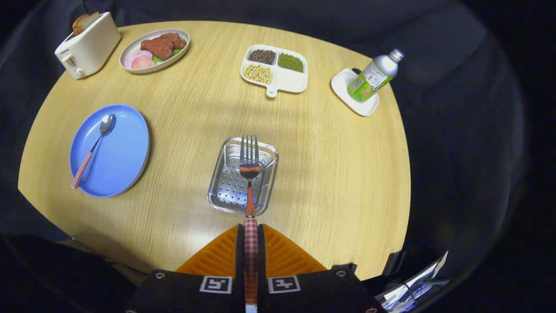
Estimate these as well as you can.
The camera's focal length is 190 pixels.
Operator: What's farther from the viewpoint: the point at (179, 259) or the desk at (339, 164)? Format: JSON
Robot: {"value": "desk at (339, 164)"}
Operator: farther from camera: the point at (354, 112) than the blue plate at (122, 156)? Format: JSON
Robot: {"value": true}
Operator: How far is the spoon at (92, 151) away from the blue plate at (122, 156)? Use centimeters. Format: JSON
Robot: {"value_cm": 8.0}
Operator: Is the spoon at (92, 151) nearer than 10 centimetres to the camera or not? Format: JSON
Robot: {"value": false}
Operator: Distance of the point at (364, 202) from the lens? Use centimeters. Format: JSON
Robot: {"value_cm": 35.1}
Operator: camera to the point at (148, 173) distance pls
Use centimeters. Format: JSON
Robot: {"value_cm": 27.3}
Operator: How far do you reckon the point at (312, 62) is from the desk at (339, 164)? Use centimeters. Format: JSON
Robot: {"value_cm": 32.0}
